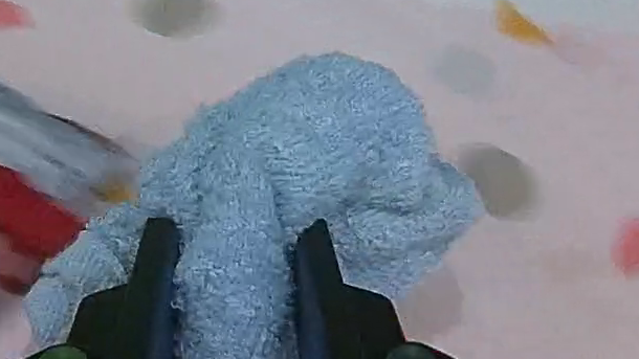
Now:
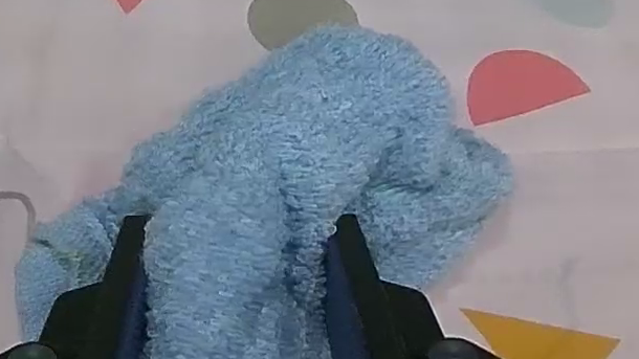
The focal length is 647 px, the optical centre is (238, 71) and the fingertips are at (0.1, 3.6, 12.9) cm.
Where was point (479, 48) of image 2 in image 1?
[617, 211]
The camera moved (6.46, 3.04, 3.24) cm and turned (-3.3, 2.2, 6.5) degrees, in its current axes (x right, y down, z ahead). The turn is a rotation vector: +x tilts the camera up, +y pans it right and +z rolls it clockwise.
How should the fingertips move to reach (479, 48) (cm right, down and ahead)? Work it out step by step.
Match in image 1: (617, 211)
Lens distortion: too large to triangulate
Estimated depth ≈ 17.6 cm
Right of the camera ≈ 6.9 cm
Down from the camera ≈ -0.6 cm
From the fingertips = (right, down, depth) - fingertips = (6.9, -0.6, 17.6) - (0.1, 3.6, 12.9) = (6.8, -4.2, 4.7) cm
Is that point where the fingertips would close? no
